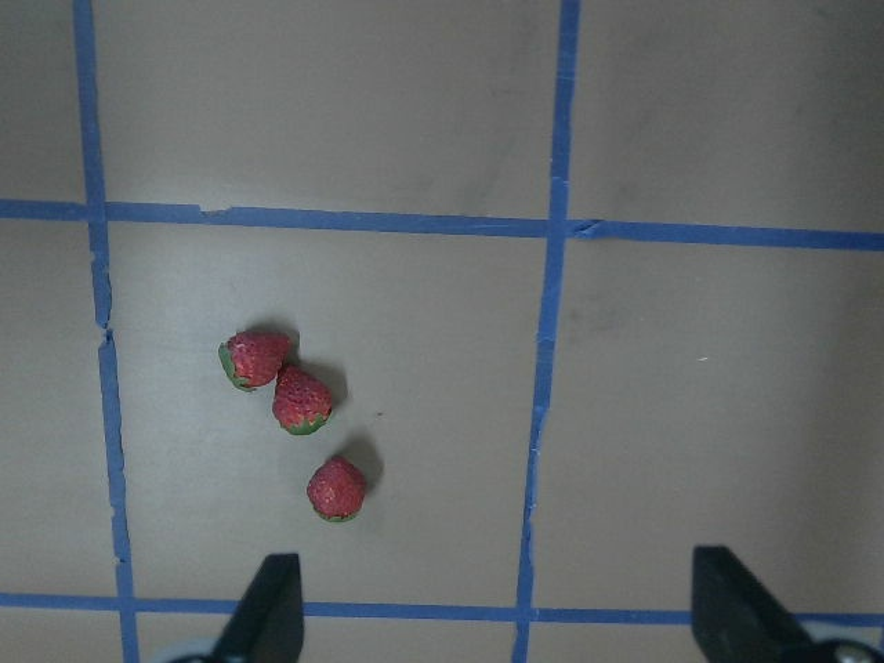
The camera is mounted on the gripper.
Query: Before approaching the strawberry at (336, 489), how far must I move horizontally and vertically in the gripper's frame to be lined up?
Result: left by 7.2 centimetres / down by 4.6 centimetres
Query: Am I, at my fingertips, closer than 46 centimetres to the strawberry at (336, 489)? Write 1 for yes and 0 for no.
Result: 1
